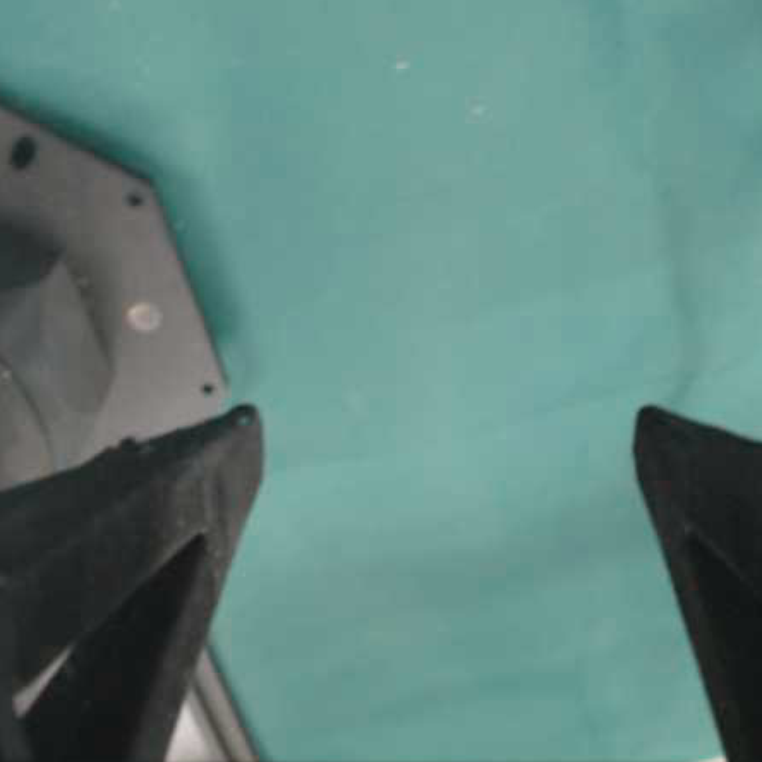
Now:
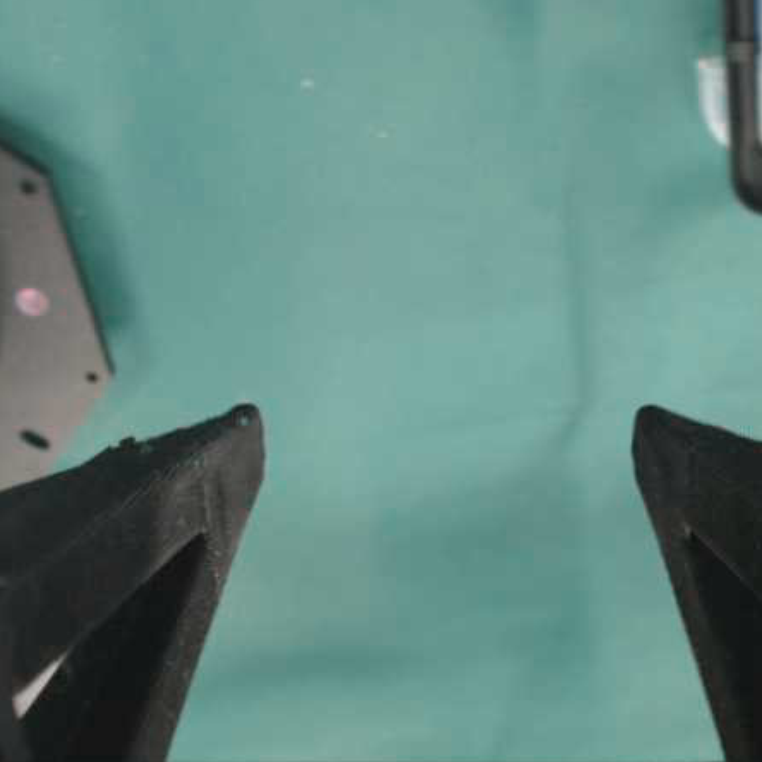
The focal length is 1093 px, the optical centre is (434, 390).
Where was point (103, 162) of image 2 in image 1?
[203, 170]
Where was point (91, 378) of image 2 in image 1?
[207, 390]
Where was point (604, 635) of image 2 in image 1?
hidden
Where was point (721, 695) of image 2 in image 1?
on the gripper
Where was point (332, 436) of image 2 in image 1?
[443, 429]
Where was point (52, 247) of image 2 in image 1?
[159, 260]
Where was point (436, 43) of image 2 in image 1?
[525, 14]
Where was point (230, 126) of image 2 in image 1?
[326, 120]
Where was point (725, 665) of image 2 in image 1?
on the gripper
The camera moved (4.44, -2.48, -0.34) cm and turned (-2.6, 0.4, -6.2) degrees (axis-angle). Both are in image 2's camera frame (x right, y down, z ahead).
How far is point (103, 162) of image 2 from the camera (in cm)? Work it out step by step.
Match in image 1: (203, 170)
Lens distortion: small
With the camera's turn undone = (203, 170) rotated by (2.6, -0.4, 6.2) degrees = (221, 93)
Parallax in x = 221 - 103 = 118 px
Pixels from centre = 221 - 434 = -213 px
Depth = (focal length * move right - pixels from centre * move ahead) / parallax = (1093 * 4.44 - (-213) * (-0.34)) / 118 = (4852.92 - 72.42) / 118 = 4780.5 / 118 = 40.5 cm
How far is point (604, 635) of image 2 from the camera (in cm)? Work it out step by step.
Match in image 1: hidden, so can't triangulate
Depth by eye ~ 53.7 cm
